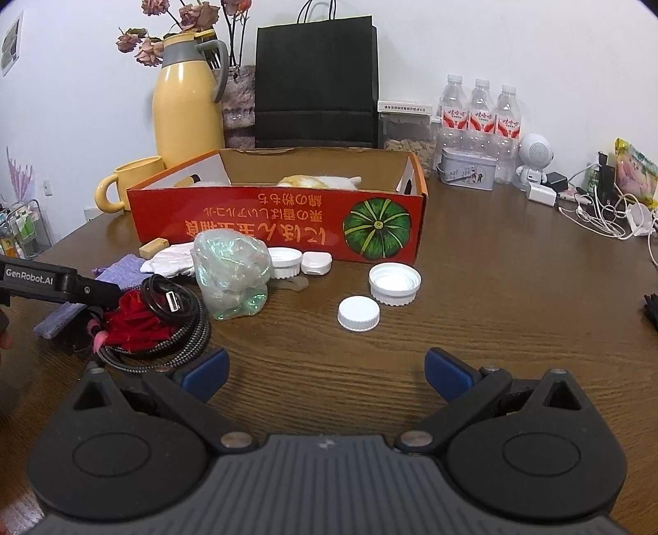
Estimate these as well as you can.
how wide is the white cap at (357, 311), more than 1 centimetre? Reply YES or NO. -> YES
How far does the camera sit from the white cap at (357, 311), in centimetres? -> Around 21.5 centimetres.
